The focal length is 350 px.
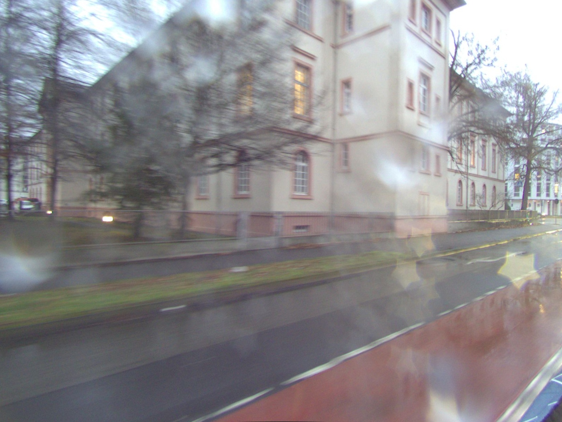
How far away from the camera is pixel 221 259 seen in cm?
931

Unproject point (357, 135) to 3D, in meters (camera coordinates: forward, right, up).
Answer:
(17.35, 3.82, 3.62)

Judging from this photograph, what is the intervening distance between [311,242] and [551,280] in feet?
22.3

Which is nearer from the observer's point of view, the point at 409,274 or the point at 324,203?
the point at 409,274

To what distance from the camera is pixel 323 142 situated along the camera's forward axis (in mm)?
17959

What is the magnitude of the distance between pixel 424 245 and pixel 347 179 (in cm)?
573

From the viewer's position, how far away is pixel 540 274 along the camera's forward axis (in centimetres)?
822

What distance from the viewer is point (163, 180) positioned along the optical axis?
15746 mm

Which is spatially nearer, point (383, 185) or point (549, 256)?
point (549, 256)

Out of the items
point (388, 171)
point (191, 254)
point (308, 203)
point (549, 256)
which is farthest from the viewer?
point (308, 203)

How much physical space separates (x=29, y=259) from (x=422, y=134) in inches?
659

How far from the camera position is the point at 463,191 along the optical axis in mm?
32781

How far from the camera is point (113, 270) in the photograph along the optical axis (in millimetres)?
7515

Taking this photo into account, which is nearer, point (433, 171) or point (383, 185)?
point (383, 185)

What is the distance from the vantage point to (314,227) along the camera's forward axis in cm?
1763

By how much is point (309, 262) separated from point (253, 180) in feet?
28.1

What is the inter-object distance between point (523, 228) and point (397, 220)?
51.2ft

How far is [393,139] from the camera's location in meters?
16.0

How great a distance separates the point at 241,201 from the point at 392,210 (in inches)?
285

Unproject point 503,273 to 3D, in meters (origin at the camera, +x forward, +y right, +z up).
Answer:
(8.32, 5.31, -1.44)

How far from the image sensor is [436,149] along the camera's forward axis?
18515 millimetres

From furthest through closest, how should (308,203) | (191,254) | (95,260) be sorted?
(308,203) > (191,254) > (95,260)

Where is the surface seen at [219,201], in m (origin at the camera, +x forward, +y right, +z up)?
(18.78, -3.34, 0.48)
